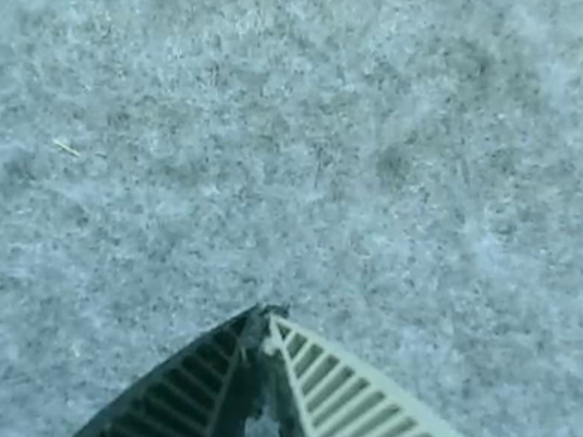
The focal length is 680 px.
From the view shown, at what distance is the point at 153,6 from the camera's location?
0.472ft

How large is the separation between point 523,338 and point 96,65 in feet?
0.341

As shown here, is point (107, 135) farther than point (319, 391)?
Yes

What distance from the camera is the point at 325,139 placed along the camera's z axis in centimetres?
13.8

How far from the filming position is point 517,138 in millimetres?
136

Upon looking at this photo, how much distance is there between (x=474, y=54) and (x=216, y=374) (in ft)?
0.269

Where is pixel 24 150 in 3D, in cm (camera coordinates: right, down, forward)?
(-5.6, -1.4, 14.3)

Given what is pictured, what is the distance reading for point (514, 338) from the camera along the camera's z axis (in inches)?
5.21

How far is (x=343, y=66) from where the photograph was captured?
0.458ft

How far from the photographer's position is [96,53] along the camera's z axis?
14.4 cm

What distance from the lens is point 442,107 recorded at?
0.138 m

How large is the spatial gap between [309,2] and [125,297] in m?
0.072

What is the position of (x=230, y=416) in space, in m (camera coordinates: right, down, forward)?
(-0.010, 0.032, 0.108)

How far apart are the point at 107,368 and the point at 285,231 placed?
45mm

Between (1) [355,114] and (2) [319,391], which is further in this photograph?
(1) [355,114]

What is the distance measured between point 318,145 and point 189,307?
42 millimetres

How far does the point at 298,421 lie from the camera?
0.101 meters

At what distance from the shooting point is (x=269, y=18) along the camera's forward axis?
14.2 cm

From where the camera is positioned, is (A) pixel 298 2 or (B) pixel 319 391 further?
(A) pixel 298 2

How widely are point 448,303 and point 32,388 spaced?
8.5cm

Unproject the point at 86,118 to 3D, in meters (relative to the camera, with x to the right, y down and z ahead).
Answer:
(-0.043, -0.021, 0.143)
